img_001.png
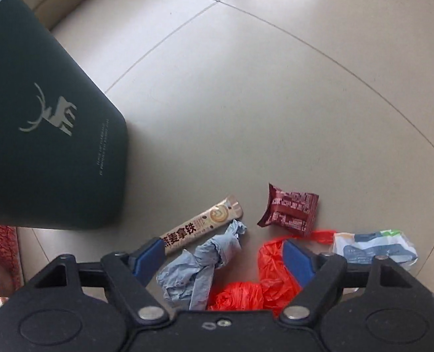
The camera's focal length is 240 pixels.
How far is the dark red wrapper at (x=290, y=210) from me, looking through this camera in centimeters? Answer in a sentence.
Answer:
It's 30.0 cm away.
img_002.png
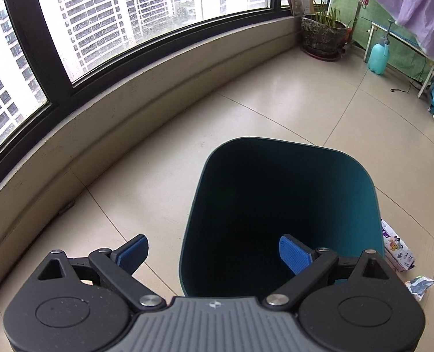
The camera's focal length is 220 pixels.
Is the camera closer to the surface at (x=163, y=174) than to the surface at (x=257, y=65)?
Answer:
Yes
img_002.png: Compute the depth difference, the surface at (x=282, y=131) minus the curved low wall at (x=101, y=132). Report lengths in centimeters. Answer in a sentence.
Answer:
It's 14.1 cm farther away.
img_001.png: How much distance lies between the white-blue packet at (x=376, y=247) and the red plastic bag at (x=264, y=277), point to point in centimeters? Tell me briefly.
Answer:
Estimated: 14.6 cm.
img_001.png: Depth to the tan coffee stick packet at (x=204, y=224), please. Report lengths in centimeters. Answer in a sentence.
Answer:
That's 32.4 cm.
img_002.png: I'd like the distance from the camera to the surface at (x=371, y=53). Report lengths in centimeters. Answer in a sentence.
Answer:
It's about 112.4 cm away.
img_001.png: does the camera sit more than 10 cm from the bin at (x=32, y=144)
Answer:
Yes
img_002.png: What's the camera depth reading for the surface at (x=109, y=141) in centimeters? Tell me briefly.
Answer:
63.1 cm or so.
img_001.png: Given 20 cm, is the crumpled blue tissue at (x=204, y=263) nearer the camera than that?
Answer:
No
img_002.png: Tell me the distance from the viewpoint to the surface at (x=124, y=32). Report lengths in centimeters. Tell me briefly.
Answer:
Estimated at 56.6 cm.
